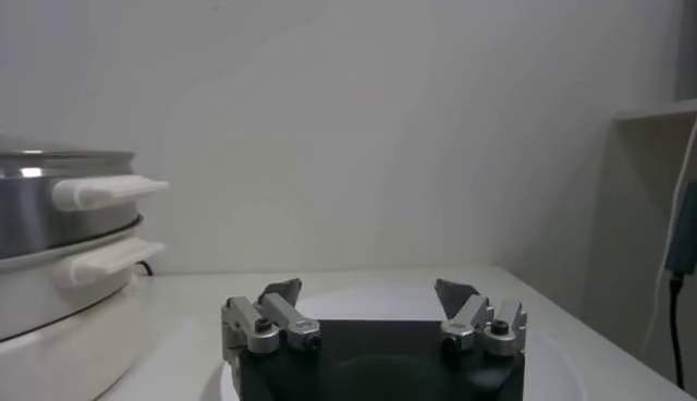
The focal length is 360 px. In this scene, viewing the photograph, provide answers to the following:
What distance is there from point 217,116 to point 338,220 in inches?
11.00

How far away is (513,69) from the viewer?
2.071 feet

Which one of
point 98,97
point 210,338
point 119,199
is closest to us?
point 119,199

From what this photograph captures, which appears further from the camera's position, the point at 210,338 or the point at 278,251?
the point at 278,251

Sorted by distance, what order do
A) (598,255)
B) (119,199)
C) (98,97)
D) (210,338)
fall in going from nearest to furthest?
1. (119,199)
2. (210,338)
3. (98,97)
4. (598,255)

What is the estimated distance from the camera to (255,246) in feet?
2.145

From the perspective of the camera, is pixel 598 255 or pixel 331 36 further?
pixel 598 255

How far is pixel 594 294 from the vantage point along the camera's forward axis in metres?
0.705

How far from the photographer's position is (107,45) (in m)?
0.595

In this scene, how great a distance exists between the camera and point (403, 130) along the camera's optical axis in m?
0.637

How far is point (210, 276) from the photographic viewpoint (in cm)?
64.6

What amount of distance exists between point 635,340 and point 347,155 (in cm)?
69.5

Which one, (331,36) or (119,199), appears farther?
(331,36)

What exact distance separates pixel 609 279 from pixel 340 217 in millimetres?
549

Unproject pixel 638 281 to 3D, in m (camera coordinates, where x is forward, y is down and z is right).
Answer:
(0.705, 0.159, 0.571)

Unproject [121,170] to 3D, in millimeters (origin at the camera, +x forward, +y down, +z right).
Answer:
(350, -31, -228)

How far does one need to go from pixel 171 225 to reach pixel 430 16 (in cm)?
58.5

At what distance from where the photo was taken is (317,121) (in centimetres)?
62.6

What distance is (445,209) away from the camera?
664 mm

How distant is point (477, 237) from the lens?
2.214 feet

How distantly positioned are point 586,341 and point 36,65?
0.912 m

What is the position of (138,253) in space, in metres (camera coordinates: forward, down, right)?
(0.321, 0.046, -0.194)

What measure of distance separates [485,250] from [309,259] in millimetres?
333
